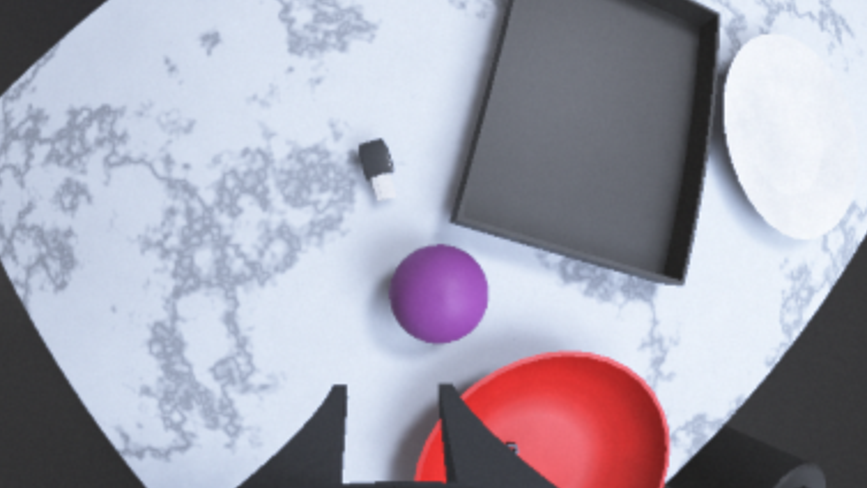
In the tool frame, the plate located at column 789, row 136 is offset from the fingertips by 33 cm right, 2 cm up and 24 cm forward.
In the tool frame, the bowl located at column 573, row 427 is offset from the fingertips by 12 cm right, 16 cm down and 15 cm forward.
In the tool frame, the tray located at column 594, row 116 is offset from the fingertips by 14 cm right, 3 cm up and 24 cm forward.
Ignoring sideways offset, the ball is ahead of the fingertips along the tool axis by 14 cm.
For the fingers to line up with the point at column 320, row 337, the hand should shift 4 cm left.
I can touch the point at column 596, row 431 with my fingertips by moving 14 cm right, 17 cm down and 15 cm forward.
